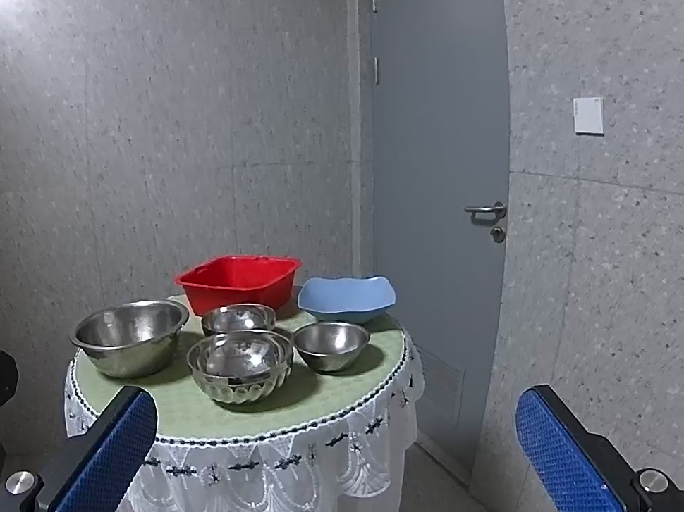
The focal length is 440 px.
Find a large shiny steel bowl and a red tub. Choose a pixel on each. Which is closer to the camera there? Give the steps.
Large shiny steel bowl: pixel (129, 351), depth ≈ 68.2 cm
Red tub: pixel (246, 268), depth ≈ 119.4 cm
Comparison: 68.2 < 119.4
Closer to the camera: large shiny steel bowl
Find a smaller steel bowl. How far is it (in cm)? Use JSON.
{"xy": [328, 348], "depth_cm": 71.4}
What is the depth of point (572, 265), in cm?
118.8
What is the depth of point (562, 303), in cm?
123.9
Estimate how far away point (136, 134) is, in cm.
175.8
